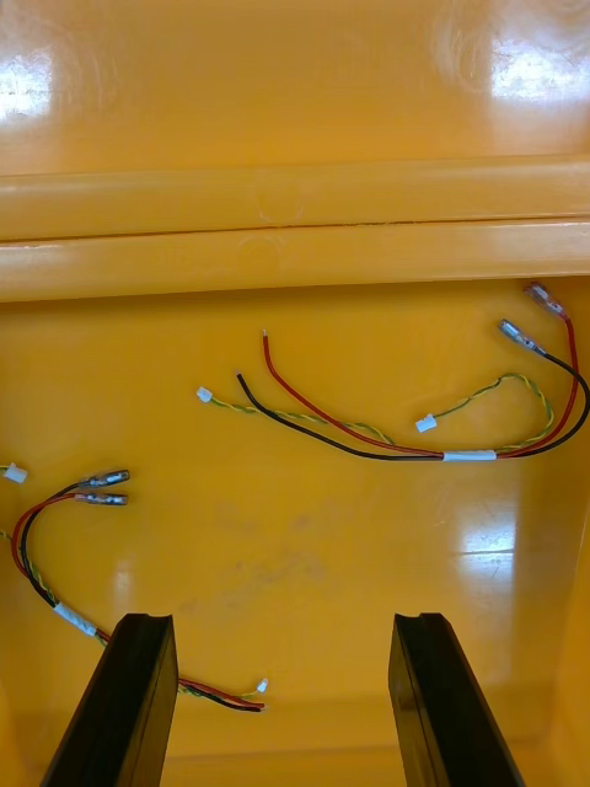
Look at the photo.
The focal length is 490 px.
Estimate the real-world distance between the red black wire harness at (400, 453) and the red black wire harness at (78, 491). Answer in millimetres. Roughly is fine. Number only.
146

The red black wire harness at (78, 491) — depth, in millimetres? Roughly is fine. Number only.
218

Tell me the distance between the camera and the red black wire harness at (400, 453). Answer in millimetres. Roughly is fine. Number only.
217

